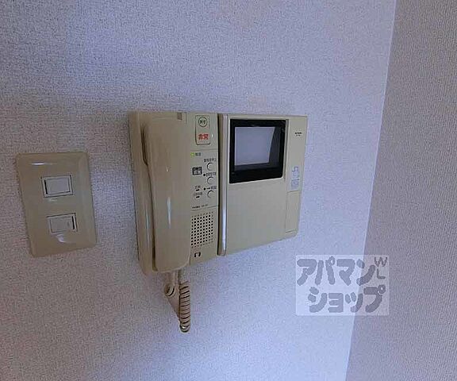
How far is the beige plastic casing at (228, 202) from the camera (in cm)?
38.2
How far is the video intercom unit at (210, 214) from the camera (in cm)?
39.4
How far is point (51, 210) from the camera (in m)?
0.299
